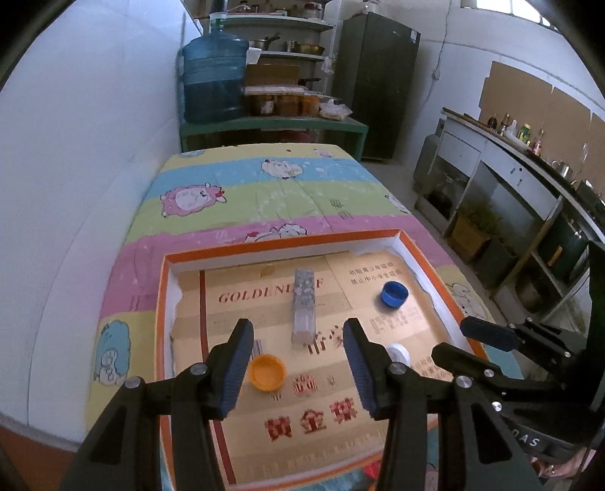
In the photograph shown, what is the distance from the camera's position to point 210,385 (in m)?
0.071

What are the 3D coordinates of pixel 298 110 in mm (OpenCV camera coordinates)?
(-5, -679, 865)

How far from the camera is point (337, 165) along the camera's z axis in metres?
0.512

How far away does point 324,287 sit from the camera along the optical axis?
25.1 centimetres

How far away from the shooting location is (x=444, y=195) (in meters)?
1.290

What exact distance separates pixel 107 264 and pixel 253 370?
244 millimetres

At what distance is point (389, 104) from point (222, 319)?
2279mm

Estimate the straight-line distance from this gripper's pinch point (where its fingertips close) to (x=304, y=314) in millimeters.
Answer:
70

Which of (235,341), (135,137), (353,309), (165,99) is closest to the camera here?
(235,341)

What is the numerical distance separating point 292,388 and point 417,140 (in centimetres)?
240.1

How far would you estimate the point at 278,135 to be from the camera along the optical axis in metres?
1.456

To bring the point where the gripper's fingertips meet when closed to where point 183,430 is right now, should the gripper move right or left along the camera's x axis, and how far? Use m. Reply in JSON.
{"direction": "left", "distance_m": 0.032}

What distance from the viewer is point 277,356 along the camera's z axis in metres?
0.189

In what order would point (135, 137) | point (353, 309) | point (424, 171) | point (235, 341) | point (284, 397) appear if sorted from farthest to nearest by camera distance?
point (424, 171)
point (135, 137)
point (353, 309)
point (284, 397)
point (235, 341)

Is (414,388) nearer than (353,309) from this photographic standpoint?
Yes

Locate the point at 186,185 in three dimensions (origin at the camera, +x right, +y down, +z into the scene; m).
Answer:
(-0.220, -0.153, 0.393)

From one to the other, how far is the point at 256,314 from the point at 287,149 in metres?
0.493

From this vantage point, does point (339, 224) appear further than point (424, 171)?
No

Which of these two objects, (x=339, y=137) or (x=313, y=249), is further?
(x=339, y=137)

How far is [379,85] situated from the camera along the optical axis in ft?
4.872

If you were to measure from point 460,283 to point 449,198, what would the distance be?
4.319ft

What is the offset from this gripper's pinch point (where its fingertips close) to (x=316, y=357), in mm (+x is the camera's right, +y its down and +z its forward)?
(15, 48, 63)

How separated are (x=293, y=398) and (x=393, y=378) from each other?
0.126 m

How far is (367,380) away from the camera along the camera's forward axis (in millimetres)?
75

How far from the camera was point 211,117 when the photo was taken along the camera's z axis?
731mm

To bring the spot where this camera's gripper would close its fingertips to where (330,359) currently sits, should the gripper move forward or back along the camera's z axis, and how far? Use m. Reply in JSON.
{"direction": "forward", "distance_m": 0.063}

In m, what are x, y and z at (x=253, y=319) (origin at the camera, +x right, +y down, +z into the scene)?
(-0.043, 0.052, 0.212)
